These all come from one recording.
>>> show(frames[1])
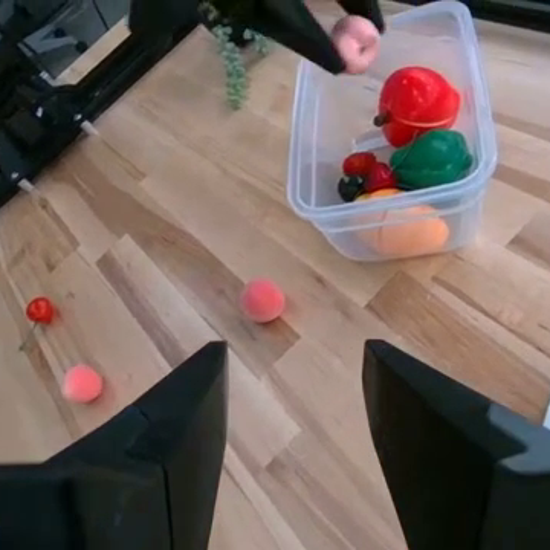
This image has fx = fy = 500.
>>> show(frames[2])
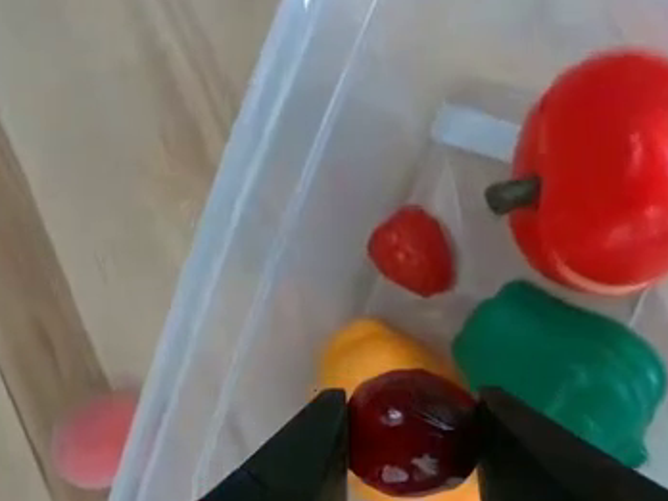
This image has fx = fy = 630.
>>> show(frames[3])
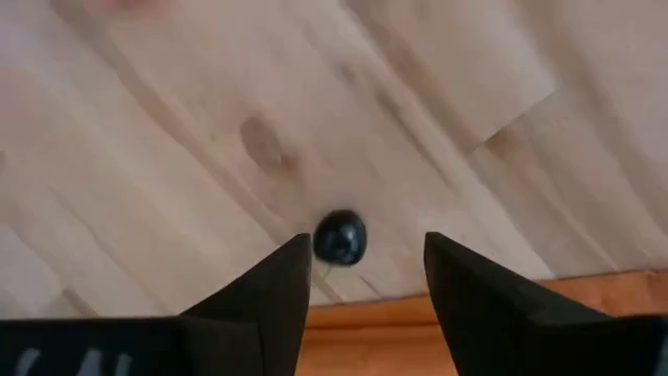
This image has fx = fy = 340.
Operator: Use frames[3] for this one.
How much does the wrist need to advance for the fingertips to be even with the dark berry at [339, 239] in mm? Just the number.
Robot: 35
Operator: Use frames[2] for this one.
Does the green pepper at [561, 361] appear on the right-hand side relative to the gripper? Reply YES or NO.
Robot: YES
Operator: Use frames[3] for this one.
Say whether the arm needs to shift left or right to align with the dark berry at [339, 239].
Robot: left
